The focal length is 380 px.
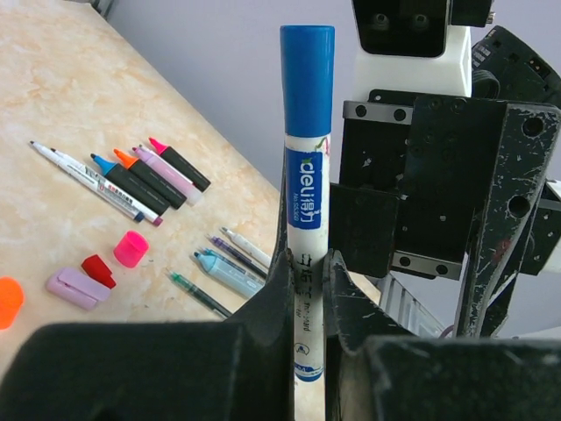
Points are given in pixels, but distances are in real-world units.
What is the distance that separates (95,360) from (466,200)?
0.178 meters

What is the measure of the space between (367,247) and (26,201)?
32.7 cm

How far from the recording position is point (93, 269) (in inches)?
13.89

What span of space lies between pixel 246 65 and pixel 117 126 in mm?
265

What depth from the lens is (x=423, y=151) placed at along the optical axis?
17.7cm

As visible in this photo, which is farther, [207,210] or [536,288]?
[536,288]

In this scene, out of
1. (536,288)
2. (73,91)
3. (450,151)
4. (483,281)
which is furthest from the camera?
(536,288)

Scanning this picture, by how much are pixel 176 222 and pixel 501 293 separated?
0.374 m

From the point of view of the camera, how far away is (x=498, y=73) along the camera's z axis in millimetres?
212

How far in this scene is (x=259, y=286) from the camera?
10.7cm

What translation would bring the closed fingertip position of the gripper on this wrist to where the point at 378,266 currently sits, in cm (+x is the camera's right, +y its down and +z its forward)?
(3.9, 1.0, 5.0)

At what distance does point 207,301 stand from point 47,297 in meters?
0.145

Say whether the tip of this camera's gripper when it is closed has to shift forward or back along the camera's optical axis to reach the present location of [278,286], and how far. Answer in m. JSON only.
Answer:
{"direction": "back", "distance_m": 0.042}

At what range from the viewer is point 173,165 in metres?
0.515

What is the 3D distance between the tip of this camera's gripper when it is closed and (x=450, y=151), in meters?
0.085

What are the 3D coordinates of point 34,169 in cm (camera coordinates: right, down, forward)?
(-24.2, -4.0, 39.3)

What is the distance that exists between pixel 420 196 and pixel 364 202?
0.028m

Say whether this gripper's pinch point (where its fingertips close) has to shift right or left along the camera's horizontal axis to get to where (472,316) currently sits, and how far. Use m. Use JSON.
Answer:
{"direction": "right", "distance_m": 0.064}

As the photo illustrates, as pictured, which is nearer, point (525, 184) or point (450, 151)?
point (525, 184)

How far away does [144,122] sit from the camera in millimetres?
550

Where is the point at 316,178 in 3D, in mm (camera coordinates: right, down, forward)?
(12, -10, 121)

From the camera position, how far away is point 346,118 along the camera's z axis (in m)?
0.198

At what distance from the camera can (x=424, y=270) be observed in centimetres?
20.1

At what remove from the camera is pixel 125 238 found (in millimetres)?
374

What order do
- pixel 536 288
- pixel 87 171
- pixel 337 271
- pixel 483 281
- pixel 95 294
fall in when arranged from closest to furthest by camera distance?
1. pixel 337 271
2. pixel 483 281
3. pixel 95 294
4. pixel 87 171
5. pixel 536 288

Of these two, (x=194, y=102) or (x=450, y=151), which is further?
(x=194, y=102)

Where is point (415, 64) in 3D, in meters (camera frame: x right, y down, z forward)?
(0.065, -0.071, 0.178)
